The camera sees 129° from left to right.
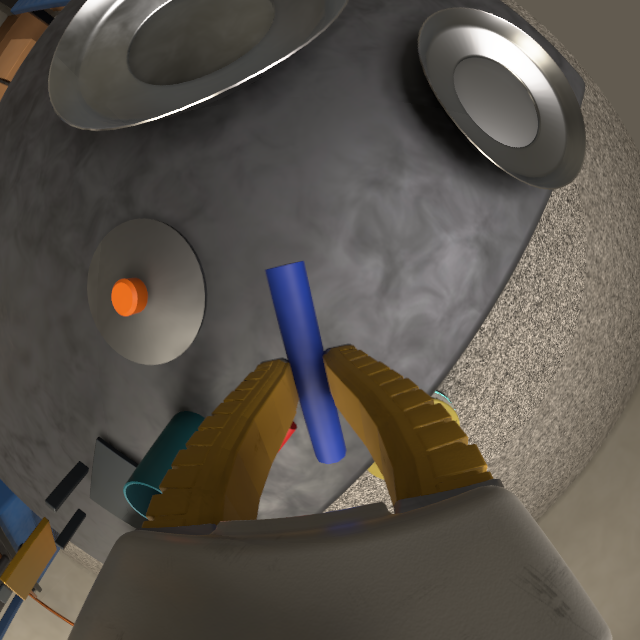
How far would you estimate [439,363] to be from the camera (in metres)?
0.34

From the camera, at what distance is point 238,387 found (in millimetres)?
131

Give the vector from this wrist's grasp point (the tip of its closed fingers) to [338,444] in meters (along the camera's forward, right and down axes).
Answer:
(0.008, 0.018, 0.048)

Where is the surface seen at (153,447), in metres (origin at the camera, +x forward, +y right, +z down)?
(0.260, -0.188, 0.144)

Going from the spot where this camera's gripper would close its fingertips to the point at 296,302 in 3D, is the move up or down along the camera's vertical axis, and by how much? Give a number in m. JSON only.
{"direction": "up", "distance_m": 0.042}

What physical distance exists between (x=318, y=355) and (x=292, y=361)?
15 millimetres

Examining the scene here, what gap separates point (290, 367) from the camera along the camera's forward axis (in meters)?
0.16

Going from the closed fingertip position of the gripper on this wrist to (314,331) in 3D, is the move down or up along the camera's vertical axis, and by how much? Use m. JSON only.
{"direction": "up", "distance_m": 0.027}

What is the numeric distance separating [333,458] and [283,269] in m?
0.12

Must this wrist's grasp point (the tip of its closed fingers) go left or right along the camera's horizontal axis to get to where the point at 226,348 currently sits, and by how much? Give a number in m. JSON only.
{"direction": "left", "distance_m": 0.104}

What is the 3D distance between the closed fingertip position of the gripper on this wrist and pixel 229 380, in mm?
198

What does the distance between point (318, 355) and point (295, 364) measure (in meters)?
0.01

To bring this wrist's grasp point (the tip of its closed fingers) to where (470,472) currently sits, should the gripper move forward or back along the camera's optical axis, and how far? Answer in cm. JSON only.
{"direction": "back", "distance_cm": 11.1}

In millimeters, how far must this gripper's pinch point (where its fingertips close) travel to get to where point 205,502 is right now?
108

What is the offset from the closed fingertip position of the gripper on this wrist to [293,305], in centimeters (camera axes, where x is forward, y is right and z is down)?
(-1.7, -0.8, -4.1)

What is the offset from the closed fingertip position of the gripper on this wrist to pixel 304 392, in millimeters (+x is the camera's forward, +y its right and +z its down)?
(-4, -3, 9)

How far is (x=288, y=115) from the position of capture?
0.26 meters

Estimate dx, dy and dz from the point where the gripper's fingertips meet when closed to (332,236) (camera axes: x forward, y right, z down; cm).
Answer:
(13.0, 1.9, -12.2)

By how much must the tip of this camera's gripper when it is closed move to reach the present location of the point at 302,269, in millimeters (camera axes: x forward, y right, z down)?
(-17, -4, -60)

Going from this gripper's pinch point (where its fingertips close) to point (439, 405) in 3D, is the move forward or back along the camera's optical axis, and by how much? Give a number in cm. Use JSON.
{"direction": "back", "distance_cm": 8.1}
